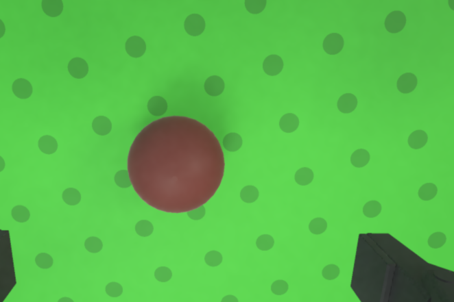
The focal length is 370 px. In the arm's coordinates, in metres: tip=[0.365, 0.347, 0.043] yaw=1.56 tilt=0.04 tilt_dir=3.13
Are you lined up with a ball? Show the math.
Ball: pixel (175, 164)
Going straight down, the gripper lands at: (184, 207)
Offset right in the picture ≈ -0.003 m
Offset up in the picture ≈ 0.019 m
Picture right, in the arm's axes = (cos(yaw), sin(yaw)) = (cos(1.56), sin(1.56)) = (0.011, 1.000)
Picture up, in the arm's axes = (-sin(yaw), cos(yaw)) = (-1.000, 0.011)
Move = offset right × picture right + offset up × picture up = -0.003 × (0.011, 1.000) + 0.019 × (-1.000, 0.011) = (-0.019, -0.003) m
New position = tip + move = (0.365, 0.347) + (-0.019, -0.003) = (0.346, 0.344) m
Length of the move = √((-0.019)² + (-0.003)²) = 0.019 m
Lined up (within 0.02 m)? 0.019 < 0.02, so yes
